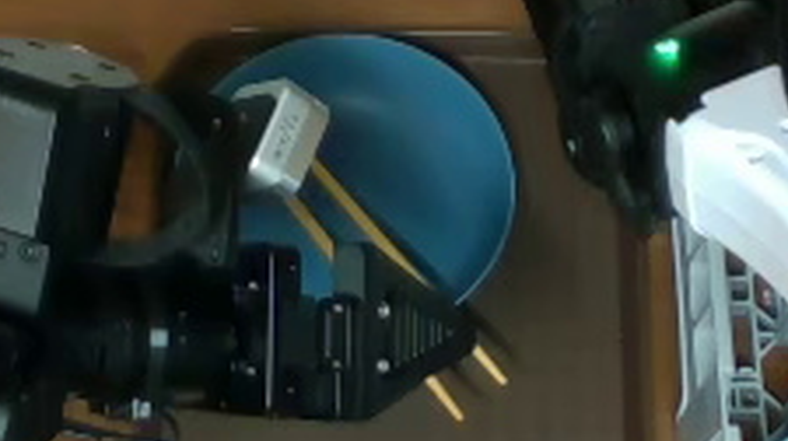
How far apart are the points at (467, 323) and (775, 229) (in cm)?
12.3
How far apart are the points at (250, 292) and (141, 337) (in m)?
0.045
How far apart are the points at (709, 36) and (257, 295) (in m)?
0.217
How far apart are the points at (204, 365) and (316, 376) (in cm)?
4.2
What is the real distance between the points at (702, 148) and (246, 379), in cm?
19.4
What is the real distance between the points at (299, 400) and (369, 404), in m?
0.027
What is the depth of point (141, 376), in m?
0.579
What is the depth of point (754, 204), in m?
0.594
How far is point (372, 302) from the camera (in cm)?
58.1
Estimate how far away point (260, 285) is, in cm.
58.3
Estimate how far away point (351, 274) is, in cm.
58.2
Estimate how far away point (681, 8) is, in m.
0.699
